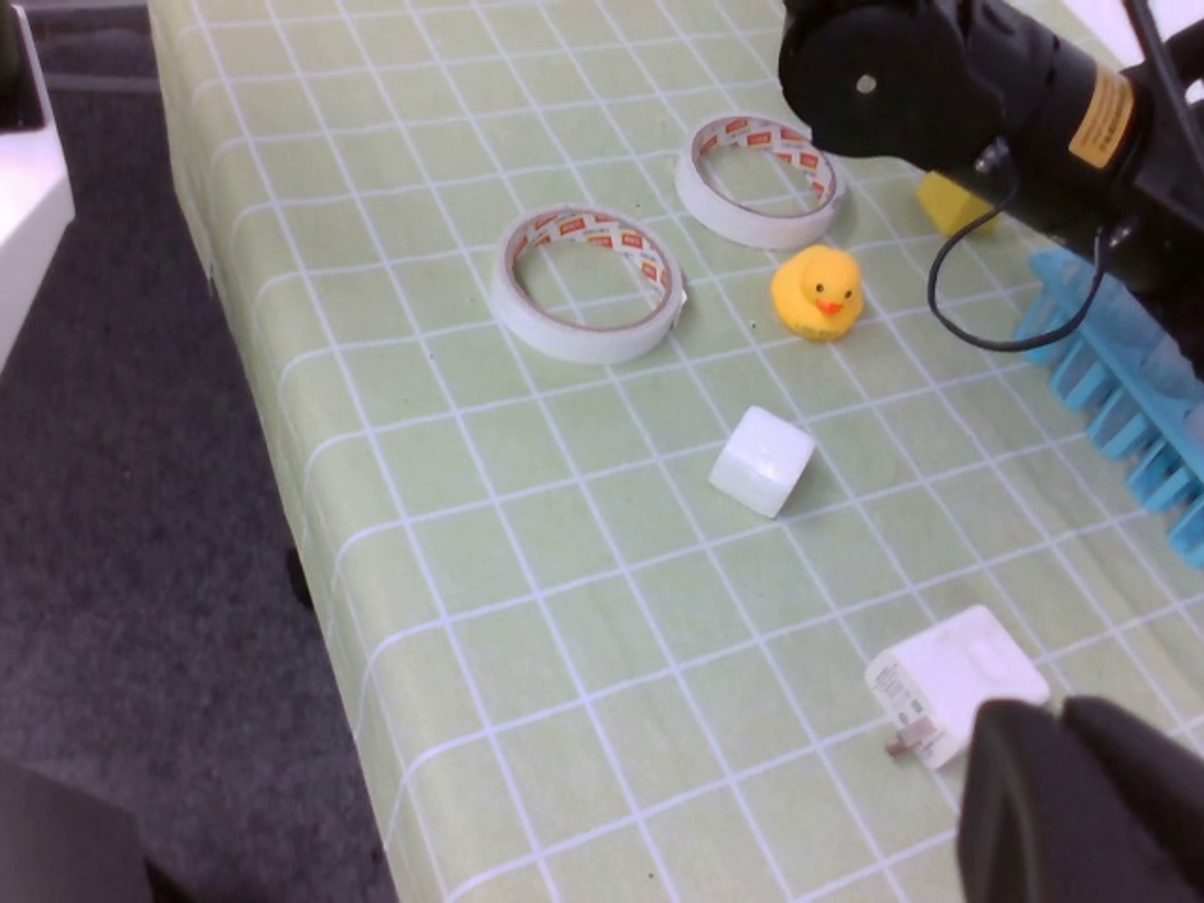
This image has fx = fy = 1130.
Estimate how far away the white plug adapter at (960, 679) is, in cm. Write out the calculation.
Physical size ~ 6.1 cm
Opposite edges: (892, 722), (1016, 644)
Size in pixels = sqrt((1016 - 892)**2 + (722 - 644)**2) = 146 px
Depth = focal length * physical size / size in pixels = 1130 * 6.1 / 146 = 47.2 cm
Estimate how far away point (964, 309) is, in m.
0.62
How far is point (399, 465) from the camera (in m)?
0.49
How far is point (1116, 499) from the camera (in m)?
0.56
